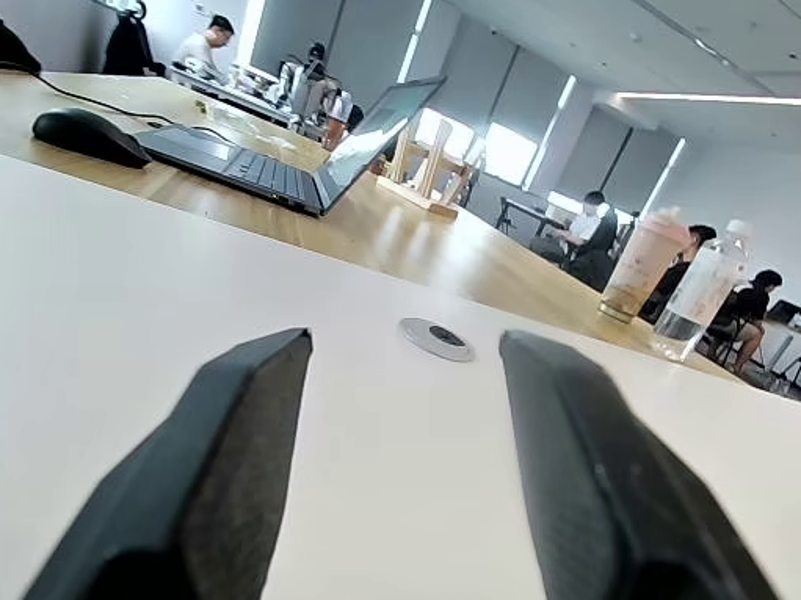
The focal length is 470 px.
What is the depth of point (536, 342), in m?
0.086
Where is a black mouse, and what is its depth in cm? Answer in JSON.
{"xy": [90, 135], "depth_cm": 41.9}
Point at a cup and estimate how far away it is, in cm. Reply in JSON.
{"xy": [640, 267], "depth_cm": 73.4}
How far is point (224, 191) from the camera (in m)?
0.495
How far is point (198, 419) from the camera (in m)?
0.064
